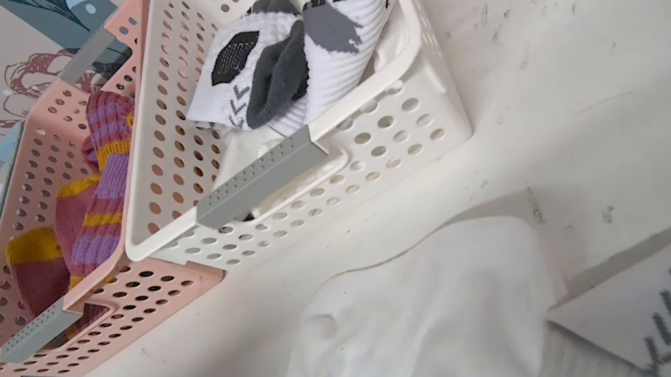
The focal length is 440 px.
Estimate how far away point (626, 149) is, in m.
0.20
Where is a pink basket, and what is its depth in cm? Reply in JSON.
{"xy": [150, 288], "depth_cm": 30.9}
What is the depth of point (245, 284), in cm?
31.7
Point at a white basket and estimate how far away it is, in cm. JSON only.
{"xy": [396, 123], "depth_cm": 22.0}
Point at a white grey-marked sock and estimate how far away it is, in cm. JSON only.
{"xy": [344, 19], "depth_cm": 24.8}
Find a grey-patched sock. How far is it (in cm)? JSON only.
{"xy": [253, 78], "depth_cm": 29.4}
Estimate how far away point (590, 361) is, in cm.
16.2
